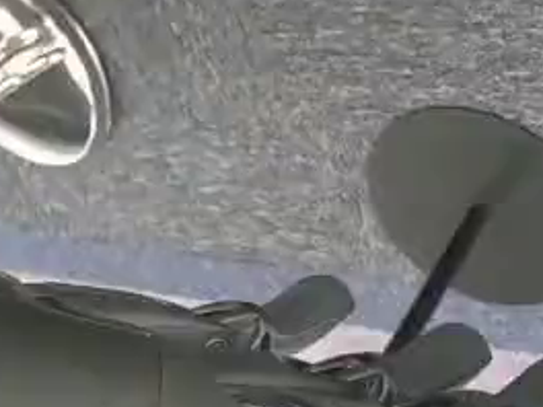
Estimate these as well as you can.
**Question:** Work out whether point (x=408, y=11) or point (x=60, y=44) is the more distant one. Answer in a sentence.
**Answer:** The more distant is point (x=60, y=44).

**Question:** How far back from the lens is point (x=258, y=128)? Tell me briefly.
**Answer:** Approximately 84.2 cm.

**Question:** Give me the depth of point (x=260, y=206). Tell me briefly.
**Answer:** Maybe 90.9 cm.

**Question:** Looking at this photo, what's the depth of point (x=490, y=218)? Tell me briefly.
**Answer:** Depth: 76.7 cm.

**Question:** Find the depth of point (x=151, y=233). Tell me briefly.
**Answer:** Roughly 102.9 cm from the viewpoint.

